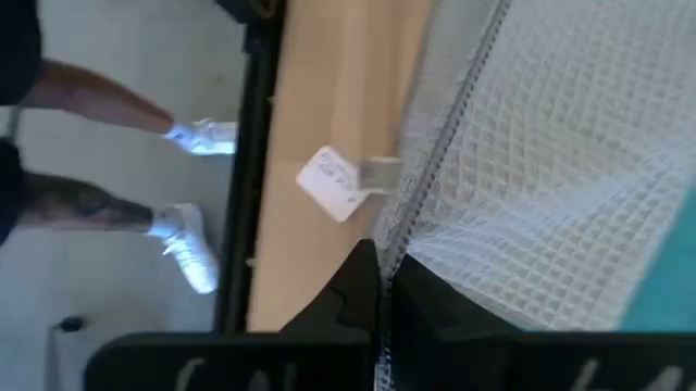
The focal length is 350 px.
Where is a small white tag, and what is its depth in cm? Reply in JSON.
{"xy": [327, 178], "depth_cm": 25.6}
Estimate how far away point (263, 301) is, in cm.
26.1
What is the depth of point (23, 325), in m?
1.35
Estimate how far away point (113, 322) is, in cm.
124.6
